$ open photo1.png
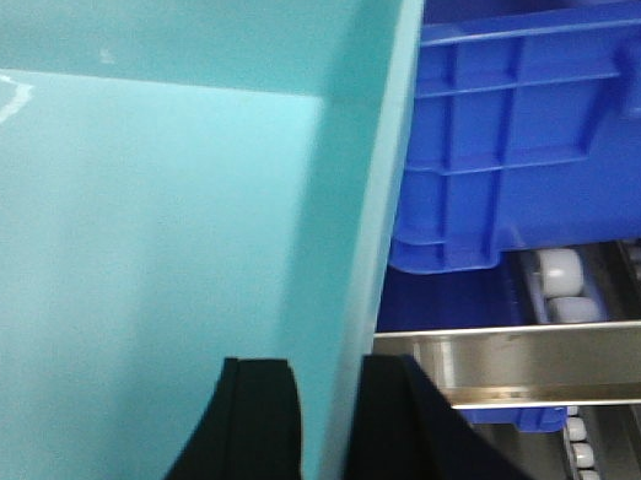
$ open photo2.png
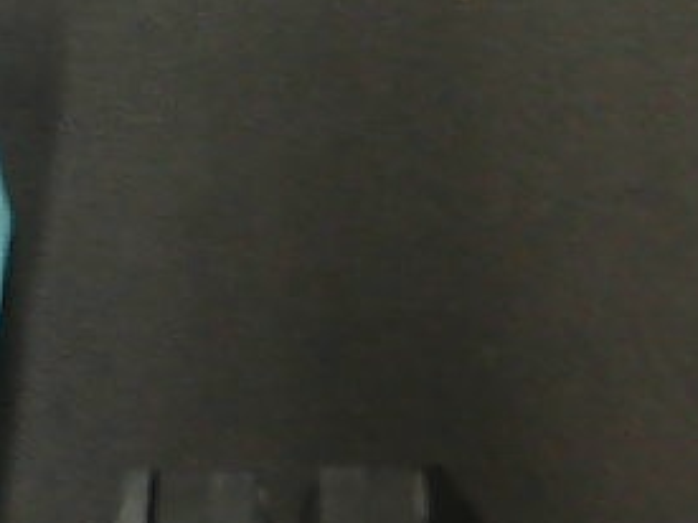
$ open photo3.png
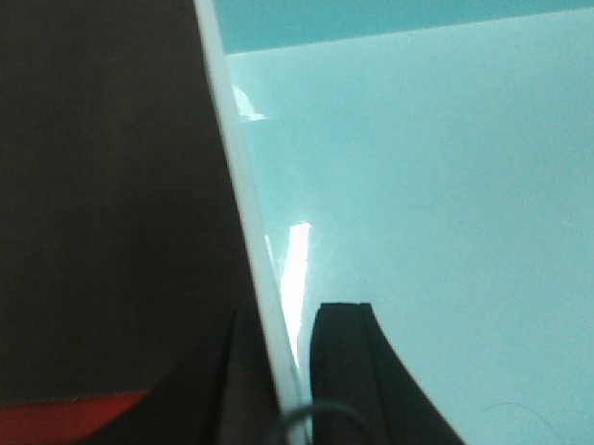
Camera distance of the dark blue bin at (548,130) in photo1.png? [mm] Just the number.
307

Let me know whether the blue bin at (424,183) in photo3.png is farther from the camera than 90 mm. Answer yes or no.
yes

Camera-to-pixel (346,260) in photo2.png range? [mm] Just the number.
364

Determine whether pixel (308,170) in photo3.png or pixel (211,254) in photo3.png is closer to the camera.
pixel (308,170) in photo3.png

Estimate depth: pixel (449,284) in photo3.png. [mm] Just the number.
203

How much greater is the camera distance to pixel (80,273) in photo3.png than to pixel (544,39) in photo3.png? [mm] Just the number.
162

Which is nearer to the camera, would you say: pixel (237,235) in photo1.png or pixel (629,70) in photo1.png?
pixel (237,235) in photo1.png

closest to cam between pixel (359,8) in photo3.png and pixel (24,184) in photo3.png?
pixel (359,8) in photo3.png

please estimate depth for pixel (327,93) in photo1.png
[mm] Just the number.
247

